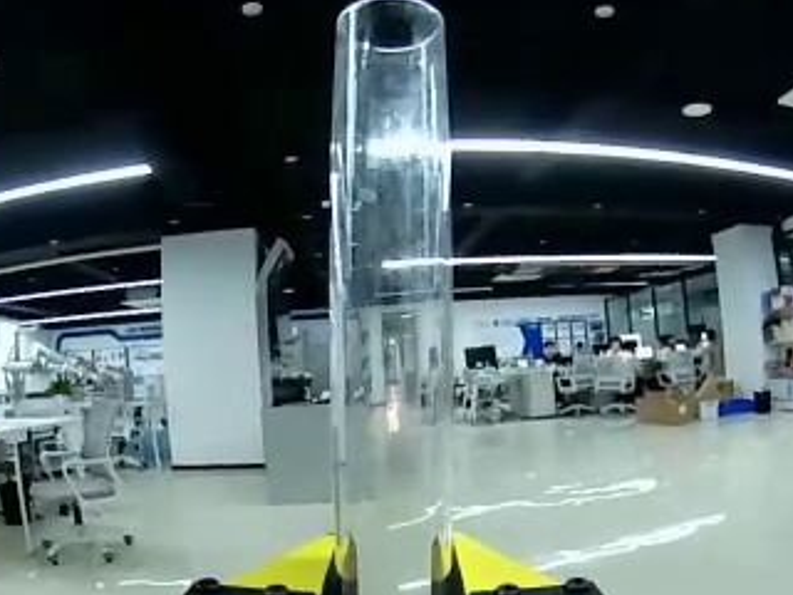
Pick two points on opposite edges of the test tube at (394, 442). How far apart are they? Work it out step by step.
Actual size ≈ 2.0 cm
Endpoints: (335, 442), (447, 442)
Size in pixels = 447 − 335 = 112 px
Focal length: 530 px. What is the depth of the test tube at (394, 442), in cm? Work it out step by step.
Depth = focal length × actual size ÷ size in pixels = 530 × 2.0 ÷ 112 = 9.5 cm
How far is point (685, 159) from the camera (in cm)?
382.9
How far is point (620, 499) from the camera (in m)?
3.298
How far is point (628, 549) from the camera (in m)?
2.480
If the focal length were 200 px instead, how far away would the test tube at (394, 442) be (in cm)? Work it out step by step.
Depth = focal length × actual size ÷ size in pixels = 200 × 2.0 ÷ 112 = 3.6 cm
